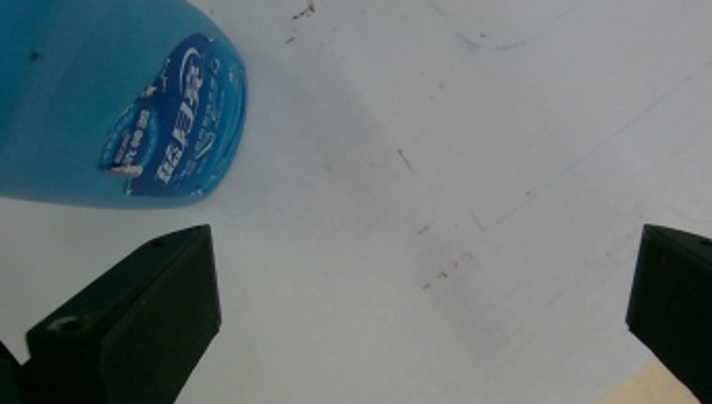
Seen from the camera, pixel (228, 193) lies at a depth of twenty-five centimetres.
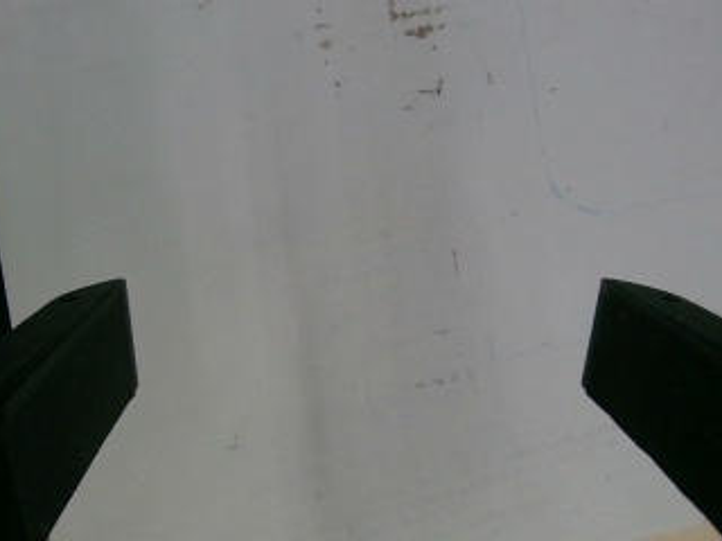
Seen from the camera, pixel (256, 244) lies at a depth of twenty-six centimetres.
